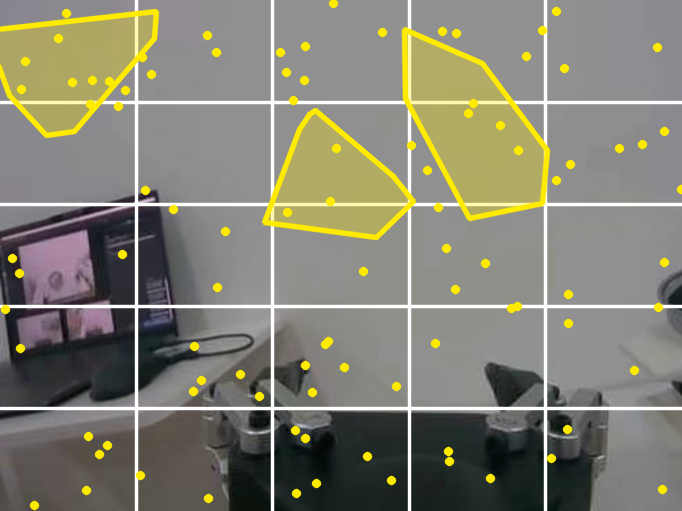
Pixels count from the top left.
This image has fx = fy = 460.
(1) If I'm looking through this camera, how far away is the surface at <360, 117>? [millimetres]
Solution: It's roughly 717 mm from the lens.
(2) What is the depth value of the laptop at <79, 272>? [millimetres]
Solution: I'd say 843 mm.
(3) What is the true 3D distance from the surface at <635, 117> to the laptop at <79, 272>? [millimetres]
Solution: Looks like 933 mm.
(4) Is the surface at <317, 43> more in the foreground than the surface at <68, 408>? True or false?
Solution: False
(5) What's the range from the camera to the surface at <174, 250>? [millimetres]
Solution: It's about 829 mm away.
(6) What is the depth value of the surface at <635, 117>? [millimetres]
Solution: Maybe 608 mm.
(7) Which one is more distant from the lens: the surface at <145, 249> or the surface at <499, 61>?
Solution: The surface at <145, 249> is further away.
